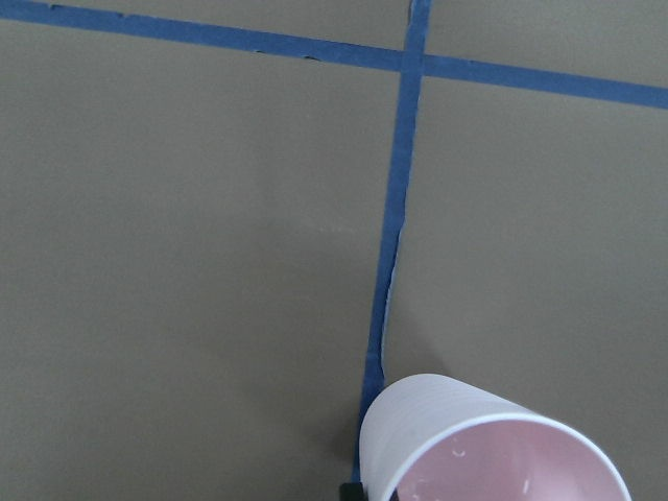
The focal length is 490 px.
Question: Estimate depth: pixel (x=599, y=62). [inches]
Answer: Roughly 9.0 inches from the viewpoint.

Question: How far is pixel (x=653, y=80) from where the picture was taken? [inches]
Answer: Approximately 9.0 inches.

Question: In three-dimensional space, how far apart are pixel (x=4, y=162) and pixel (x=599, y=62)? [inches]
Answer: roughly 10.9 inches

